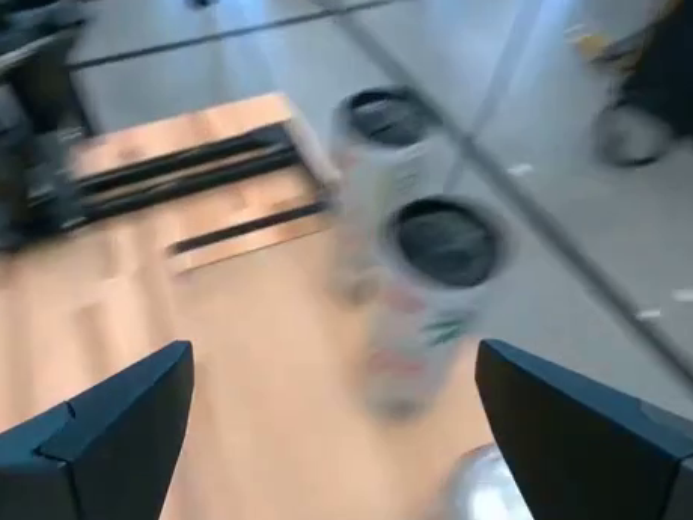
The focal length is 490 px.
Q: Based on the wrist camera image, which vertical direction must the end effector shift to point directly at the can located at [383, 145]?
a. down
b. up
b
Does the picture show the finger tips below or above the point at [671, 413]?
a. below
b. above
b
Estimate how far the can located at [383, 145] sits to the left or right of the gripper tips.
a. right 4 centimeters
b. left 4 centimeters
a
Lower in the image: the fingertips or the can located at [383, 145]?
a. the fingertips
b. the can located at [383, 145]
a
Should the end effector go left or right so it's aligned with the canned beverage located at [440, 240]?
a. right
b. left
a
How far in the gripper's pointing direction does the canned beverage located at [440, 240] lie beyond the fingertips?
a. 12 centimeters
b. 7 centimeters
a
